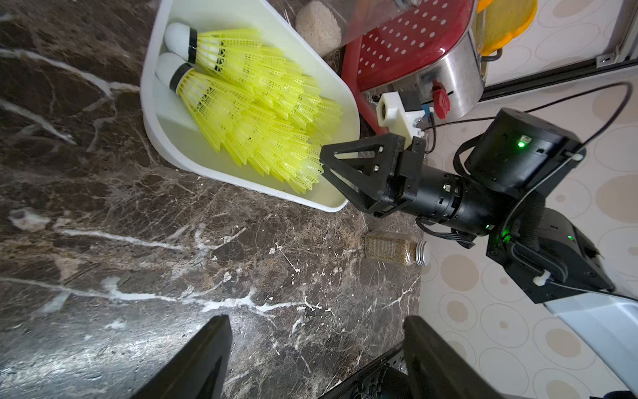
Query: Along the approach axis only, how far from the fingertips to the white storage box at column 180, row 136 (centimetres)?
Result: Roughly 14.8 centimetres
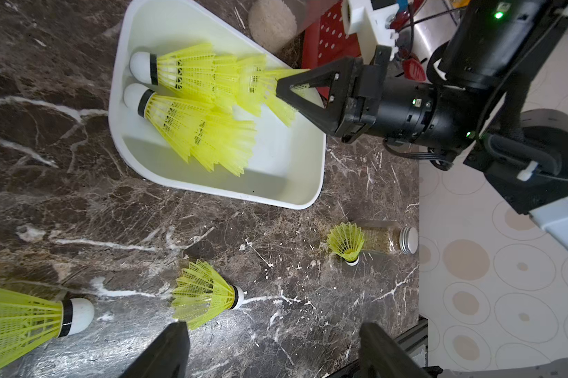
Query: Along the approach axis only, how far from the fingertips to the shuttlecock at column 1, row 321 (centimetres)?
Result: Roughly 3.8 centimetres
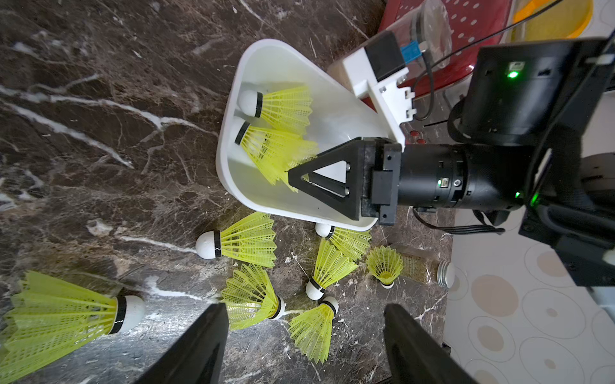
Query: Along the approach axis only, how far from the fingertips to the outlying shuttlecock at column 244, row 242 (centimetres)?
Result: Roughly 11.4 centimetres
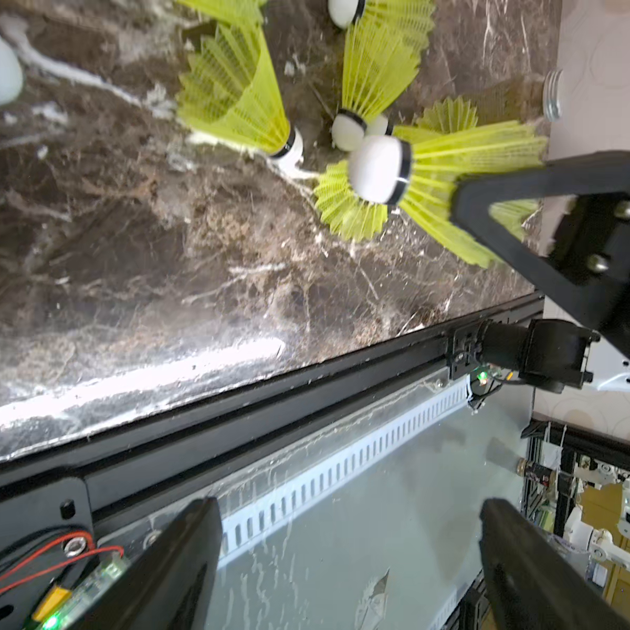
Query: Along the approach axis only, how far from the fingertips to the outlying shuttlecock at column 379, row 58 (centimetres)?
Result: Roughly 25.6 centimetres
